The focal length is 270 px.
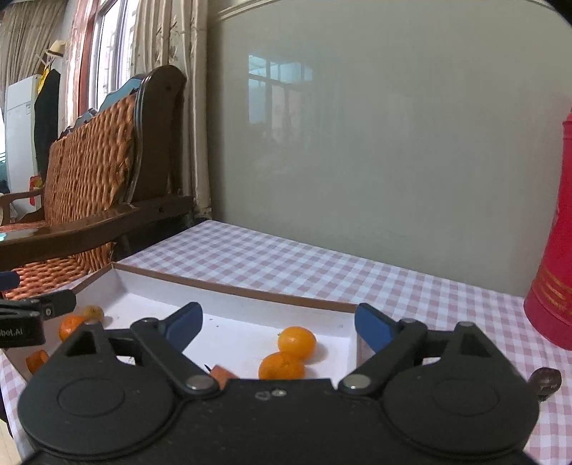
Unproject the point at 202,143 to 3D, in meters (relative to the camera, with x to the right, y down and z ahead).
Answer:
(-0.188, -0.237, 0.589)

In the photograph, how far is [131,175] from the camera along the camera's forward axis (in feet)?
1.732

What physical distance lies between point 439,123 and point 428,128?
2.1cm

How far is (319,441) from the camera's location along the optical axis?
39 mm

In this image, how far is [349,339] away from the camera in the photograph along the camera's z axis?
0.825 ft

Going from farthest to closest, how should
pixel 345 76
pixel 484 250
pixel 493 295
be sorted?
pixel 345 76, pixel 484 250, pixel 493 295

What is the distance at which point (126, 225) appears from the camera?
470mm

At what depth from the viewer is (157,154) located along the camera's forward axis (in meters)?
0.546

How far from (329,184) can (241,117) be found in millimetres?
256

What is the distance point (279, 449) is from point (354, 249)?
0.481m

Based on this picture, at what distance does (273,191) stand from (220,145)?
0.187m

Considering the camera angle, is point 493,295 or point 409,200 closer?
point 493,295

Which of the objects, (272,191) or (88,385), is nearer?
(88,385)

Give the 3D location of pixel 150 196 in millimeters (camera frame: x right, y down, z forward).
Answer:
(-301, -108, 558)

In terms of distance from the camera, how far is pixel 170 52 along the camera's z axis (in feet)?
1.712

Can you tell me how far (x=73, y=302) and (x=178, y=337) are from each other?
14.1 centimetres

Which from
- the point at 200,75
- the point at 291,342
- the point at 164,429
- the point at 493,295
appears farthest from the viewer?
the point at 200,75

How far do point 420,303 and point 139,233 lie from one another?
54.7 centimetres

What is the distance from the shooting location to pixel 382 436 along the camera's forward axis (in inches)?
1.53

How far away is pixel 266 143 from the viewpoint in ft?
1.754

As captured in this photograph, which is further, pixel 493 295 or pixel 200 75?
pixel 200 75

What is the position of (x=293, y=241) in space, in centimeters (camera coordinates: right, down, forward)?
(2.4, -0.2, 50.7)

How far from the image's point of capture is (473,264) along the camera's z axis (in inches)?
14.48
